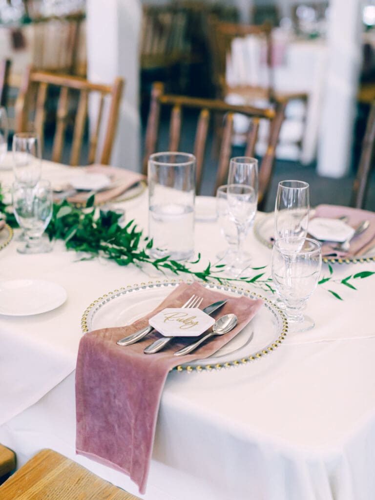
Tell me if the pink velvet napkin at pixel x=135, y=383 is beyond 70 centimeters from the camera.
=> yes
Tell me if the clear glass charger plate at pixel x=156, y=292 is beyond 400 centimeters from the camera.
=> no
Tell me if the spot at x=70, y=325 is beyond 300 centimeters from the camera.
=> no
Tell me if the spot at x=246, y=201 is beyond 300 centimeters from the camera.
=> no
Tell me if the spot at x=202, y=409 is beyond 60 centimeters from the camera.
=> yes
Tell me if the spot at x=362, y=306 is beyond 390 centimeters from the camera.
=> no
